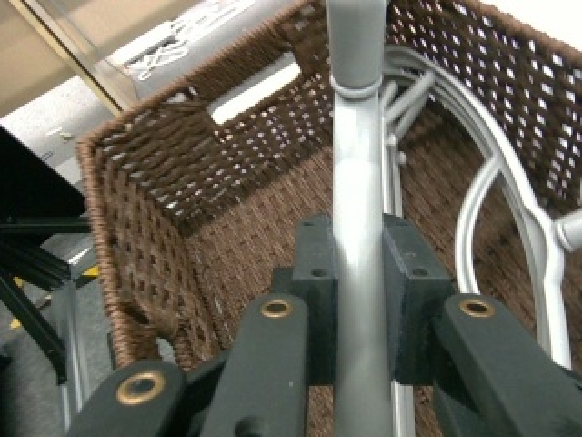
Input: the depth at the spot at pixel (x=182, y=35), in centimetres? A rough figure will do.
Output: 206
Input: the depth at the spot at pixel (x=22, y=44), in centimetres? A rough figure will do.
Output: 131
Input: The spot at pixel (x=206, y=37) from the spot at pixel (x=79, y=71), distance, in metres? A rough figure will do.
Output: 0.74
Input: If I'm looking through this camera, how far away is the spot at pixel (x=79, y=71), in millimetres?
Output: 1417
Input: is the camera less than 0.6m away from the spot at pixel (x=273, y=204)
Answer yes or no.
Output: Yes
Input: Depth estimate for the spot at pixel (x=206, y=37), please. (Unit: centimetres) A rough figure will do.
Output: 196
